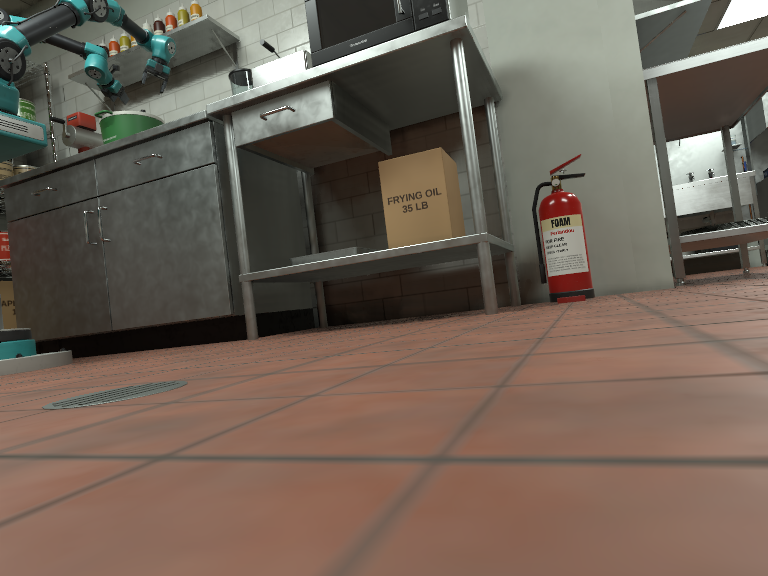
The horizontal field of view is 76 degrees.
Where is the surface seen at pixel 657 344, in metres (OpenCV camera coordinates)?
(0.245, 0.051, 0.441)

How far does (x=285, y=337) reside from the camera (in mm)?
1695

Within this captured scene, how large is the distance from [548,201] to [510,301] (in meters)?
0.493

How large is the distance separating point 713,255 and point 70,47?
5.566 meters

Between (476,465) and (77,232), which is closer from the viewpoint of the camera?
(476,465)

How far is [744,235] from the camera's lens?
1.973m

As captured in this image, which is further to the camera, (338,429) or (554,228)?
(554,228)

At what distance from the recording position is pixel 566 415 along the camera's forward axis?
241 mm

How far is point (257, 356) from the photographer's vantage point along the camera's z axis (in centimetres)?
92.4

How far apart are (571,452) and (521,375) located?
0.184m

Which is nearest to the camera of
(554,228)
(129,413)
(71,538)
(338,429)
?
(71,538)

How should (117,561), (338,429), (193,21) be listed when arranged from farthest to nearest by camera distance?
(193,21)
(338,429)
(117,561)

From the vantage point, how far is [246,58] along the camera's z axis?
257.1 centimetres

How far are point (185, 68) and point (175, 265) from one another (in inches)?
54.09

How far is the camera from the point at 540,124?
201.1 centimetres

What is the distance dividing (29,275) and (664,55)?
10.597 ft

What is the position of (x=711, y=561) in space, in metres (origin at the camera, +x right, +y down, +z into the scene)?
(0.071, 0.059, 0.107)

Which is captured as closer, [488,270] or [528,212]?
[488,270]

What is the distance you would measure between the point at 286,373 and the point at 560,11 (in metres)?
2.023

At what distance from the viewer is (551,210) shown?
1717mm

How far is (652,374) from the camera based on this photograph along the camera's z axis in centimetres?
31.3

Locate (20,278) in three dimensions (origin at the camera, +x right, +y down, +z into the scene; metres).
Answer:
(-1.745, -0.046, 2.368)

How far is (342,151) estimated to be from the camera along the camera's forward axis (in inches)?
83.00
